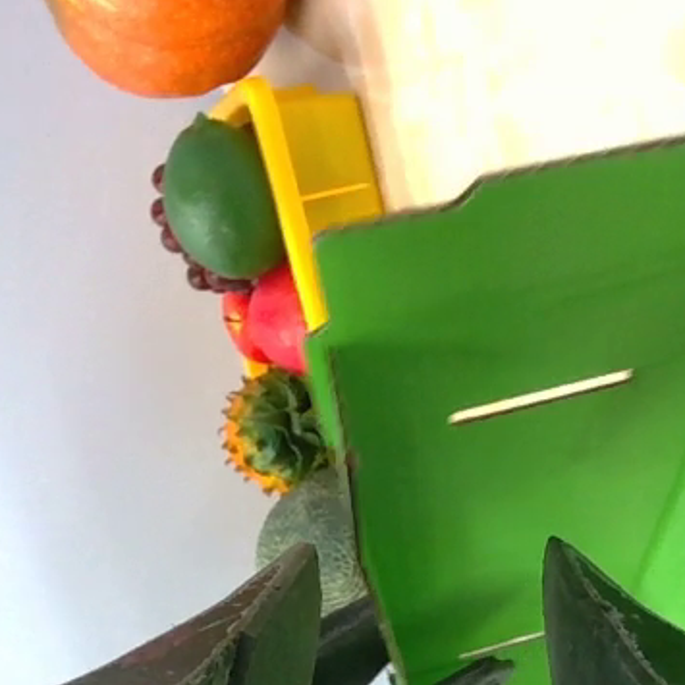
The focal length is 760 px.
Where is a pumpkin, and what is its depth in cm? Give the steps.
Position in the image: (153, 39)
Edge pixels: (66, 39), (271, 39)
Span in the image = 271 - 66 = 205 px
Real span ≈ 11.5 cm
Distance from the camera = focal length · real span / span in the image = 760 · 11.5 / 205 = 42.6 cm
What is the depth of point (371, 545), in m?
0.159
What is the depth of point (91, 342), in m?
0.671
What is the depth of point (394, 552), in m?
0.164
